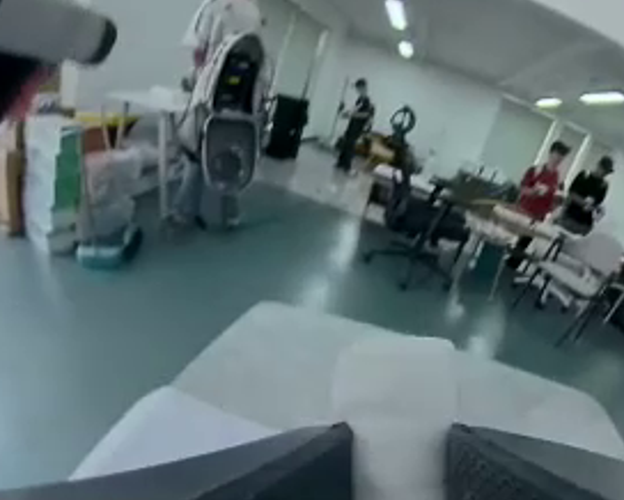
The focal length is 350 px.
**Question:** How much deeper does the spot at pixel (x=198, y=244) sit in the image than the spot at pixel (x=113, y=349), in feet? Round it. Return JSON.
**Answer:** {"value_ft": 3}

